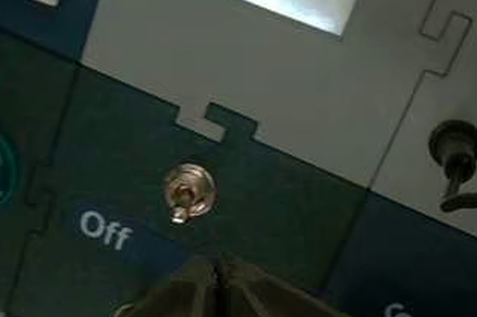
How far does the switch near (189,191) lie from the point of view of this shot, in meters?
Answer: 0.206 meters
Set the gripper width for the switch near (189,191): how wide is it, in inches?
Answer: 0.7 inches
